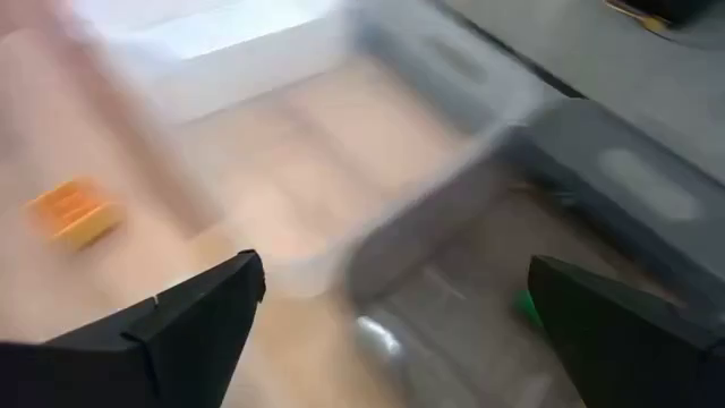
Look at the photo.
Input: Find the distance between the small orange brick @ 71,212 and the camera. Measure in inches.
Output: 9 in
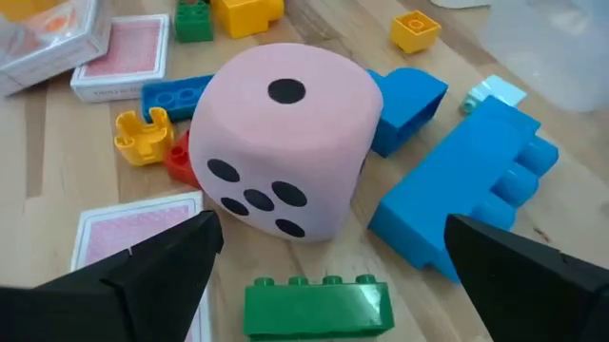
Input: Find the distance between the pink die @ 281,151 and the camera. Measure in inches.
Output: 5 in
